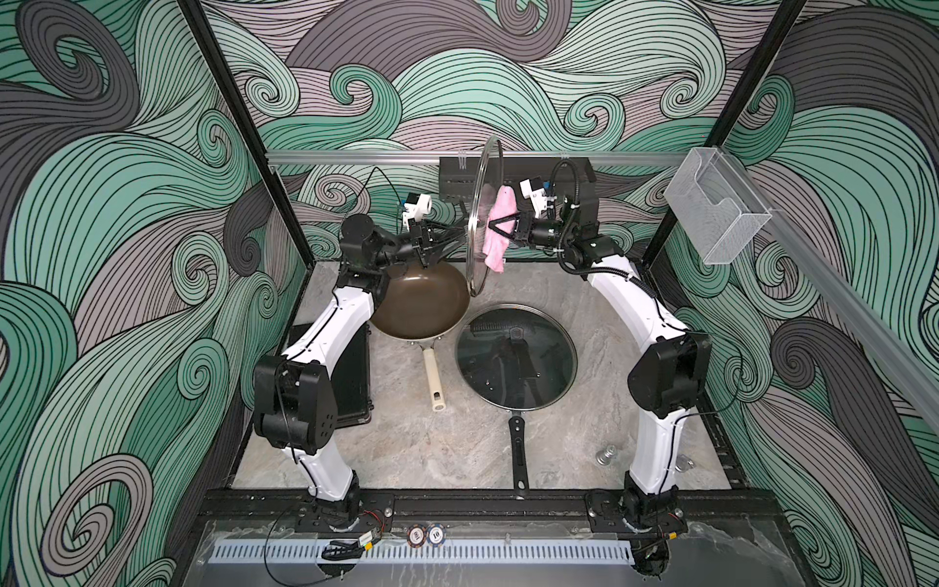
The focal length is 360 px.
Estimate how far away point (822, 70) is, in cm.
68.2
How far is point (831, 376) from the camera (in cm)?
66.2
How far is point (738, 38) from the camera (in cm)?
77.2
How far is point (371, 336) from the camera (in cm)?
103.2
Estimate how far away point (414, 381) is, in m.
0.95
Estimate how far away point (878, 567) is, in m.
0.59
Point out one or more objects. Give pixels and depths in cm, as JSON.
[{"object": "large glass pot lid", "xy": [510, 355], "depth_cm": 88.3}, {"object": "black base rail", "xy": [673, 508], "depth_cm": 68.6}, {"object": "white slotted cable duct", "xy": [220, 552], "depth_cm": 71.1}, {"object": "aluminium side rail", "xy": [873, 325], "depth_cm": 57.0}, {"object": "small metal knob", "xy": [603, 457], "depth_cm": 80.7}]
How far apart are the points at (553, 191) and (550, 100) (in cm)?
28.9
